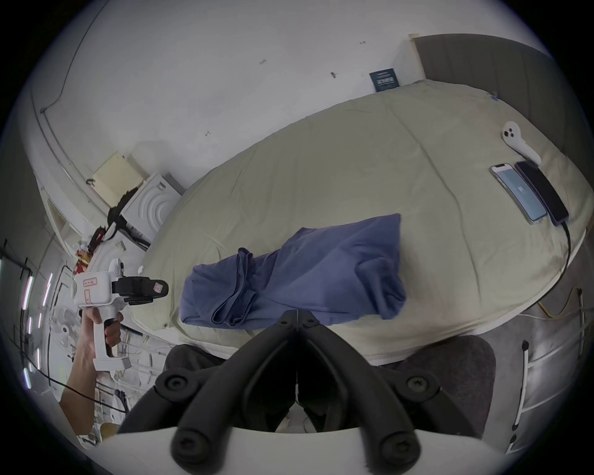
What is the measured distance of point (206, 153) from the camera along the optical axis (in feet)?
4.063

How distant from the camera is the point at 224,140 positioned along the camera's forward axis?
1.154 metres

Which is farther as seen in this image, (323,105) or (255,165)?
(323,105)

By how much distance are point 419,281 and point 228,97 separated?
1.392 metres

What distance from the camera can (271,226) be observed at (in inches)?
15.02

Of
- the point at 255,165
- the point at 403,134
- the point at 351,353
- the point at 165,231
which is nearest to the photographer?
the point at 351,353

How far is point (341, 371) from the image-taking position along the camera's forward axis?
0.052 meters

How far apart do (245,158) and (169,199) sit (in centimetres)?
97.0

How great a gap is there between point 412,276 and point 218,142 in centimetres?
147.5

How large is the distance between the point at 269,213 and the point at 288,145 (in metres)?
0.413

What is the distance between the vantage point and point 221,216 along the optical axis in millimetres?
552

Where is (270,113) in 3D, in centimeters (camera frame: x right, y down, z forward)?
(-18.1, -85.1, 99.5)

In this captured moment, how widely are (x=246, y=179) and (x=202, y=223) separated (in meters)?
0.240

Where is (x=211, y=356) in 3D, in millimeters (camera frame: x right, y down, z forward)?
(-209, 289, 332)

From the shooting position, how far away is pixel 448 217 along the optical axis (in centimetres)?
20.1

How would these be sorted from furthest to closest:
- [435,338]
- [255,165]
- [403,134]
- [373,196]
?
[255,165]
[403,134]
[373,196]
[435,338]

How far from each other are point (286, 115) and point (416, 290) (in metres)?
1.240

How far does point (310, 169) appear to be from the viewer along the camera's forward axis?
449mm

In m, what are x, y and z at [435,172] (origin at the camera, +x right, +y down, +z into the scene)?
(0.263, -0.125, 0.252)

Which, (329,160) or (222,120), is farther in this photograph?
(222,120)

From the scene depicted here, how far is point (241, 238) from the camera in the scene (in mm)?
412

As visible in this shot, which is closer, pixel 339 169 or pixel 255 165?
pixel 339 169

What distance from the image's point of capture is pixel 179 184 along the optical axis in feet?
4.863
